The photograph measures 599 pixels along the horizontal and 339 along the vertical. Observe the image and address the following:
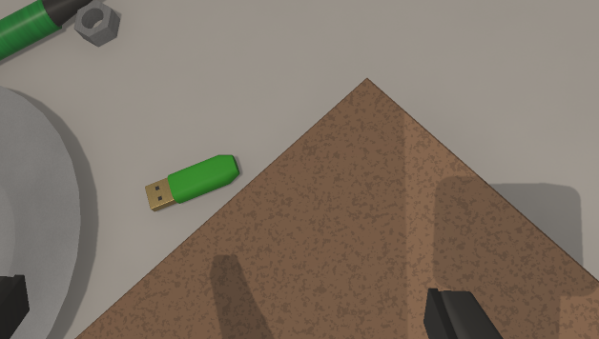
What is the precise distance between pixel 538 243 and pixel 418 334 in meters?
0.050

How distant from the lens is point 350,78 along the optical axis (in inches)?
11.36

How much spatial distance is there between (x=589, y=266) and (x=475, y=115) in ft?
0.255

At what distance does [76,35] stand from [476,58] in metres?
0.206

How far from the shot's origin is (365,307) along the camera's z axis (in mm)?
207

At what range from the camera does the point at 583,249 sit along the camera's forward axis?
24.1 cm

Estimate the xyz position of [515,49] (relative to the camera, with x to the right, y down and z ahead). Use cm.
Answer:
(9.7, -5.4, 27.7)

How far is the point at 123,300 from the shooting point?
0.738ft

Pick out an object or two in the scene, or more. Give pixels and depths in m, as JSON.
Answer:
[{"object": "nut", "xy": [92, 17], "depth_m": 0.327}, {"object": "box", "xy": [353, 289], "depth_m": 0.210}, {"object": "plug", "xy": [193, 182], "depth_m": 0.275}, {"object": "marker", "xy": [10, 33], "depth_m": 0.320}]

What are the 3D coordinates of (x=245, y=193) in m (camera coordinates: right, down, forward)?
(-0.020, 0.009, 0.230)

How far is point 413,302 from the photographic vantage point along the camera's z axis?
0.204 m

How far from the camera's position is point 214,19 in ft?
1.037

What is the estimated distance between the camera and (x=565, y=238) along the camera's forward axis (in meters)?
0.244

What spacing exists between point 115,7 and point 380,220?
201 mm

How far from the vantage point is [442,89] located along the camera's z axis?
0.277 m
